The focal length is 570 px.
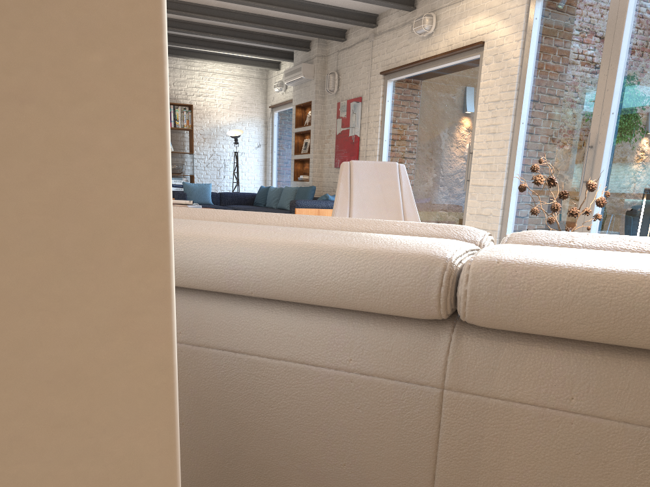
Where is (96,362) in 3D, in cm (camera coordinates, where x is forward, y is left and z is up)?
(42, 17, -9)

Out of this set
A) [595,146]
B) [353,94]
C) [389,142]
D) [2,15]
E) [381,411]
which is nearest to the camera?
[2,15]

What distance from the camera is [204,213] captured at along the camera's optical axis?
1.21 metres

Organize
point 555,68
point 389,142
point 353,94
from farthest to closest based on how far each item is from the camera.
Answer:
point 353,94 > point 389,142 > point 555,68

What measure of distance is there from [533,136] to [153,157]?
228 inches

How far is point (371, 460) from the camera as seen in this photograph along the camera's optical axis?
2.59 feet

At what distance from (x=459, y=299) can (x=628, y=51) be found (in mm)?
4961

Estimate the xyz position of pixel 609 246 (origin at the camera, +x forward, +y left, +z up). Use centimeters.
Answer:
(88, -43, -1)

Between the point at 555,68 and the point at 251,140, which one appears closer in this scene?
the point at 555,68

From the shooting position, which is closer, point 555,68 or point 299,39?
point 555,68

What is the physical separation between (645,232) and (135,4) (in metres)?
4.96

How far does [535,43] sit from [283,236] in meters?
5.62

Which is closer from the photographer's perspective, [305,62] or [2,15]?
[2,15]

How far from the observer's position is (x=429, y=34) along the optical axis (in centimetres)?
714

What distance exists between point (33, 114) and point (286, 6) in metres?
7.83

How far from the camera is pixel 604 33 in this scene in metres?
5.09

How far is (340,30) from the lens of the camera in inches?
354

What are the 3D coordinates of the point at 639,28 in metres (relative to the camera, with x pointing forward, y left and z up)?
(4.79, -2.44, 1.63)

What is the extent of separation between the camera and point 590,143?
5056 millimetres

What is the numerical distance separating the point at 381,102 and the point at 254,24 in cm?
205

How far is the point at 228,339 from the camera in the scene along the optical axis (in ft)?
2.89

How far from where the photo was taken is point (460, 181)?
669 centimetres

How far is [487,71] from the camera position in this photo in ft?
20.4
